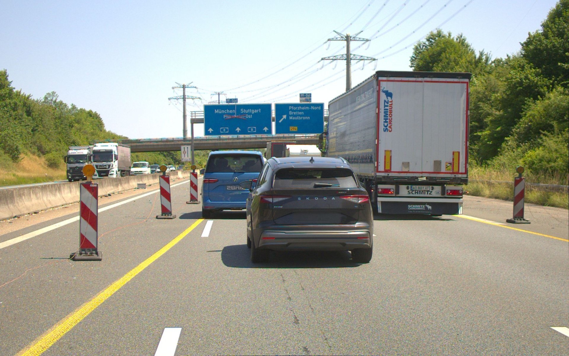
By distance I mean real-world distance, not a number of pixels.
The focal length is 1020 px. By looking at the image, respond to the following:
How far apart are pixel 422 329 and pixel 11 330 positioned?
12.3 ft

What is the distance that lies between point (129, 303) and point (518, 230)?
14.9 metres

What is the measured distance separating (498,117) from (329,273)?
5636 centimetres

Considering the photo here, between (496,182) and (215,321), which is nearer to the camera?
(215,321)

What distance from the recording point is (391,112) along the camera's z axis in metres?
27.0

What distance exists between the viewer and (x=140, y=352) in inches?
319

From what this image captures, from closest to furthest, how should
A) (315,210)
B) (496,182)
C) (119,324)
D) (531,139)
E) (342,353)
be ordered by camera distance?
1. (342,353)
2. (119,324)
3. (315,210)
4. (496,182)
5. (531,139)

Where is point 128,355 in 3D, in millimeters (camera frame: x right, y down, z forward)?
(-1225, 1429, 8079)

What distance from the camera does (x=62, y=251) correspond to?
57.4ft

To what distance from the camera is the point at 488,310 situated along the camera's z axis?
10618mm

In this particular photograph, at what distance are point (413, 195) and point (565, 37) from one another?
3749 cm

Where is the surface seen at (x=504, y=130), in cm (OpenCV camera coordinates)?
(1325, -261, 6071)

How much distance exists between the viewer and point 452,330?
939cm

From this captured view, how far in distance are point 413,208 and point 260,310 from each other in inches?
676

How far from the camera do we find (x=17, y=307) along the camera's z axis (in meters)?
10.6

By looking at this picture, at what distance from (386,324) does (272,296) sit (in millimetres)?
2248

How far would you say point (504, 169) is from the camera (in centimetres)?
5546

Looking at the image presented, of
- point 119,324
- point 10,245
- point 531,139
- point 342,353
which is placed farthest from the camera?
point 531,139

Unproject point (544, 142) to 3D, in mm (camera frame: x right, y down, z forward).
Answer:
(14162, -1685, 54811)

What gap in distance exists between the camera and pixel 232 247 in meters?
18.3

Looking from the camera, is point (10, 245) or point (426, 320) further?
point (10, 245)

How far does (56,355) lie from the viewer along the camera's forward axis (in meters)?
8.02

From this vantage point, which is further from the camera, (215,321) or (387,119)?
(387,119)
